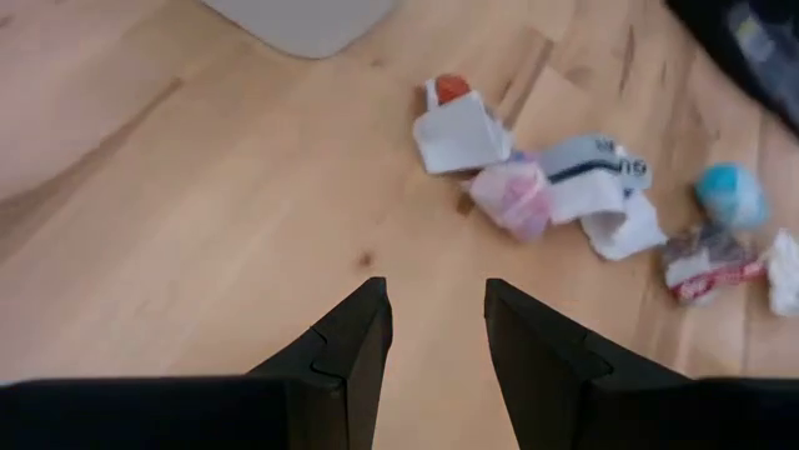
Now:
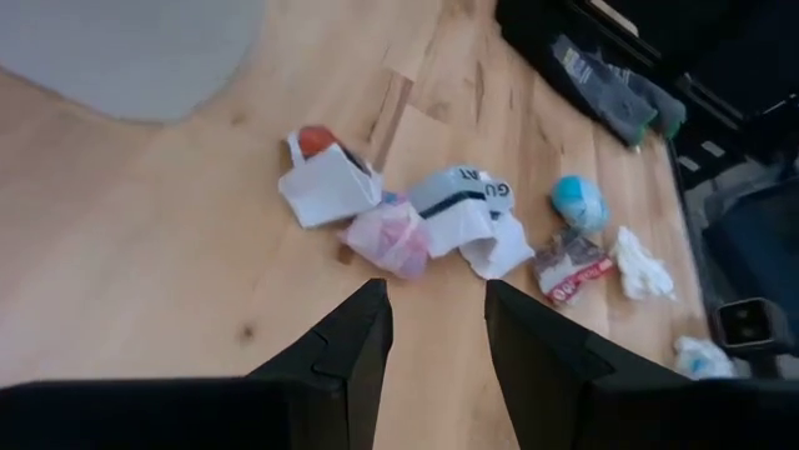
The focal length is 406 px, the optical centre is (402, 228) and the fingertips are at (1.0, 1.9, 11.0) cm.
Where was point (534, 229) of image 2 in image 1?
[669, 216]
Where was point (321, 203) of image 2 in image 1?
[449, 151]
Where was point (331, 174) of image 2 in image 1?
[463, 123]
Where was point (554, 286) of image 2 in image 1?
[683, 281]
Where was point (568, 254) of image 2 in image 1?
[707, 249]
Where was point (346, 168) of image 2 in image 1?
[480, 117]
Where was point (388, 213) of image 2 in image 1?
[516, 170]
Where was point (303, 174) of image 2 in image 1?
[436, 120]
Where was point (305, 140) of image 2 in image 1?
[441, 87]
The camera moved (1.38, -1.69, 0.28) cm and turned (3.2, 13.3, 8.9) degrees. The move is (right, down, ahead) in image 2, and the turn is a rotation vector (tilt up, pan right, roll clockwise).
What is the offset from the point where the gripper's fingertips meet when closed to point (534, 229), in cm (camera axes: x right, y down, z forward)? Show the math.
Match in image 1: (669, 216)
Lens distortion: small
Without the rotation = (669, 216) rotated by (-3.2, -13.3, -8.9) degrees = (547, 209)
Shift in y = 209 - 229 = -20 px
Pixels from centre = 209 - 228 = -19 px
Depth = (focal length * move down - pixels from centre * move ahead) / shift = (406 * (-1.69) - (-19) * 0.28) / (-20) = (-686.14 - (-5.32)) / (-20) = -680.82 / (-20) = 34.0 cm
Right of the camera = (x - centre x) * depth / focal length = (534 - 402) * 34.0 / 406 = 11.1 cm
Down from the camera = (y - centre y) * depth / focal length = (229 - 228) * 34.0 / 406 = 0.1 cm
From the fingertips = (right, down, depth) - fingertips = (11.1, 0.1, 34.0) - (1.0, 1.9, 11.0) = (10.1, -1.8, 23.0) cm
Between the fingers? no
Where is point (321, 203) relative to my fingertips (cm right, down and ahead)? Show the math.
Match in image 1: (449, 151)
Lens distortion: small
Without the rotation = (449, 151) rotated by (-3.2, -13.3, -8.9) degrees = (344, 175)
Shift in y = 175 - 203 = -28 px
Pixels from centre = 175 - 228 = -53 px
Depth = (focal length * move down - pixels from centre * move ahead) / shift = (406 * (-1.69) - (-53) * 0.28) / (-28) = (-686.14 - (-14.84)) / (-28) = -671.3 / (-28) = 24.0 cm
Right of the camera = (x - centre x) * depth / focal length = (321 - 402) * 24.0 / 406 = -4.8 cm
Down from the camera = (y - centre y) * depth / focal length = (203 - 228) * 24.0 / 406 = -1.5 cm
From the fingertips = (right, down, depth) - fingertips = (-4.8, -1.5, 24.0) - (1.0, 1.9, 11.0) = (-5.8, -3.4, 13.0) cm
Between the fingers? no
